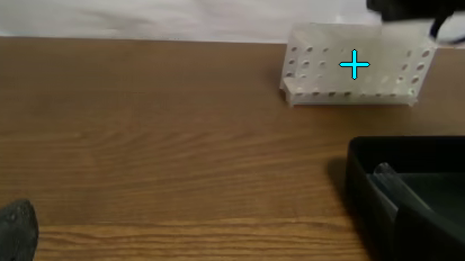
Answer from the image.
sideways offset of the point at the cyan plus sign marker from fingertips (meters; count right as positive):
+0.156
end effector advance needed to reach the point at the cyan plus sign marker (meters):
0.364
